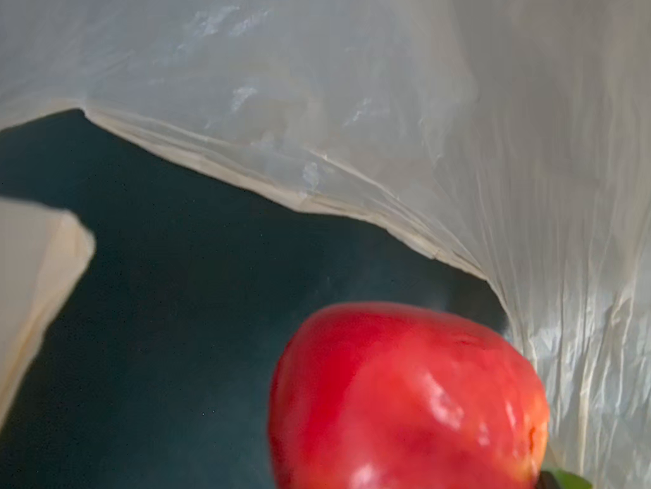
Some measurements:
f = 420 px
Operator: Which is the far one, the spot at <119, 137> or the spot at <470, 428>? Tell me briefly.
Robot: The spot at <119, 137>, it's more distant.
Operator: From the spot at <116, 304>, how far is the spot at <119, 137>, in centimeters? Roughly is fine. Tell me briefly.
Robot: 7 centimetres or so.
Operator: Tell me how far into the scene the spot at <249, 304> sits, measured from the camera. (Unit: centimeters) Roughly is fine. Tell me briefly.
Robot: About 20 centimetres from the camera.
Operator: What's the camera depth reading for the spot at <196, 353>, in centimeters? Roughly is fine. Tell me briefly.
Robot: Maybe 20 centimetres.
Operator: Guess how far the spot at <116, 304> is from the lens. (Unit: centimeters) Roughly is fine. Tell me briefly.
Robot: 20 centimetres or so.
